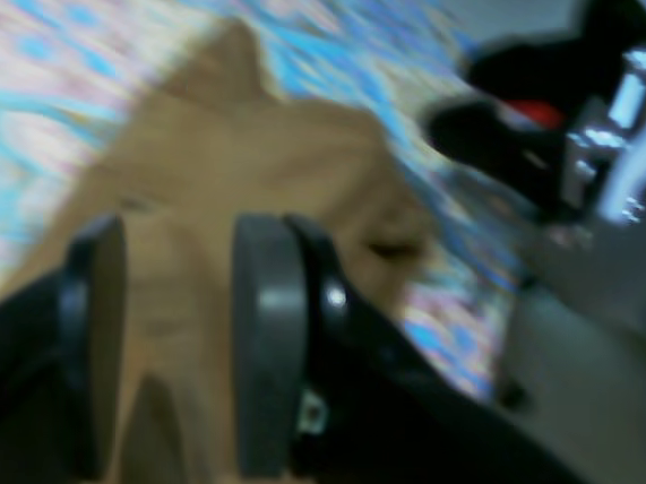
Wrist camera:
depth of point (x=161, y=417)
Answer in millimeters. 223 mm
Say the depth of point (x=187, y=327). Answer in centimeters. 24.5 cm
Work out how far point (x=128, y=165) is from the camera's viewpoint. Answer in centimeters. 28.1 cm
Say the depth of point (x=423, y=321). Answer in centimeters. 35.6 cm
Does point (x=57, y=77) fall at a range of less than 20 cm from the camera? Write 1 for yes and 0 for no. 0
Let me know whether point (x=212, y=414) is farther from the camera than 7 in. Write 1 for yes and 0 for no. 1
